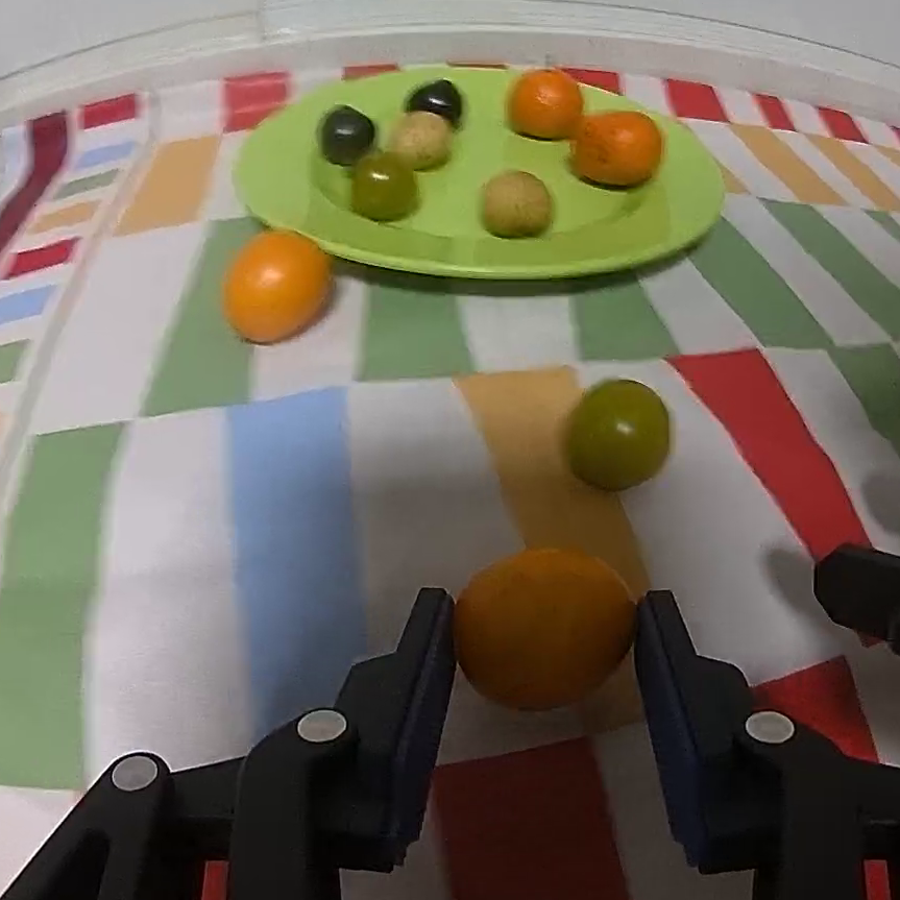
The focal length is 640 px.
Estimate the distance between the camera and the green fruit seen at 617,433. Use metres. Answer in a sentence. The green fruit seen at 617,433 sits about 0.158 meters away.
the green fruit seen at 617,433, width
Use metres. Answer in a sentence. It's about 0.028 meters across.
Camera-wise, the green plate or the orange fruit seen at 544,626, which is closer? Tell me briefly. Closer: the orange fruit
